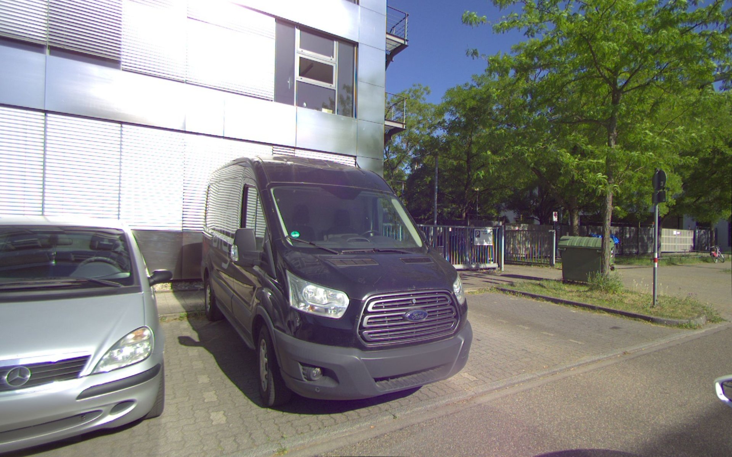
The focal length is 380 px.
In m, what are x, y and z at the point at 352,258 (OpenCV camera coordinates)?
(-0.14, 0.23, 3.30)

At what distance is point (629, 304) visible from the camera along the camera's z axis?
25.5 feet

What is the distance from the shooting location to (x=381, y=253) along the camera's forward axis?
3.40 meters

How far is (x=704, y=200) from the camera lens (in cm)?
2636

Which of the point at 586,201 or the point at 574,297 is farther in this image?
the point at 586,201

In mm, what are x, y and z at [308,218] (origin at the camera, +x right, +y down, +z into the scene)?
(-814, -163, 5048)

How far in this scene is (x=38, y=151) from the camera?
746 centimetres

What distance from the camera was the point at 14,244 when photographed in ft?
12.9

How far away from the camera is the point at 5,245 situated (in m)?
3.88

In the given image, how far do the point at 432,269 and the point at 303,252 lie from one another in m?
1.21

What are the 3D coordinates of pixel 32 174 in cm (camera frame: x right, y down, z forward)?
(-659, -107, 736)

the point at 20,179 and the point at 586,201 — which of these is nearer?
the point at 20,179

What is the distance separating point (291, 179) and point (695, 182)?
27676mm

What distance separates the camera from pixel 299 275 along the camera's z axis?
3.06 m

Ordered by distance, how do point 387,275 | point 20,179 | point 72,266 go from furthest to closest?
point 20,179 > point 72,266 > point 387,275

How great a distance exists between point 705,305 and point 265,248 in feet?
30.8

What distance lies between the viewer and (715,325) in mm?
6754

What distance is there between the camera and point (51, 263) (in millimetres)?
4584

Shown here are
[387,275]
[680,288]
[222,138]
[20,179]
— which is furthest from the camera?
[680,288]

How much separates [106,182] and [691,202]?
93.5 ft

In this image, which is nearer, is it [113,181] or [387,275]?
[387,275]

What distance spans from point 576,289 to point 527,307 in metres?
2.51

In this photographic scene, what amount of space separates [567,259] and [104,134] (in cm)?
1215
